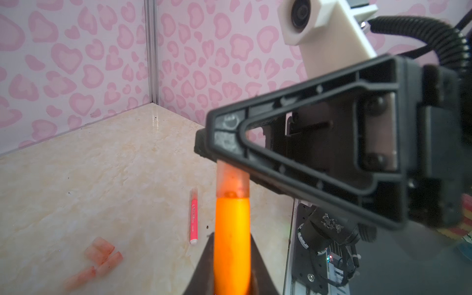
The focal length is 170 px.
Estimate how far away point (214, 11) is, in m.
0.570
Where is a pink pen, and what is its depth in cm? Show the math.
Pixel: (194, 205)
Edges: (193, 244), (194, 187)
Size in the image = √((194 - 193)² + (244 - 187)²) = 57 px
Actual size ≈ 13.4 cm
Depth = focal length · actual size / size in the image = 170 · 13.4 / 57 = 40.0 cm
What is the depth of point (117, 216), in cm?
35.6
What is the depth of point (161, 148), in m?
0.554
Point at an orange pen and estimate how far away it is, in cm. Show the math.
Pixel: (231, 258)
Edges: (215, 227), (249, 227)
Size in the image = 249 - 215 = 34 px
Actual size ≈ 1.4 cm
Depth = focal length · actual size / size in the image = 170 · 1.4 / 34 = 7.0 cm
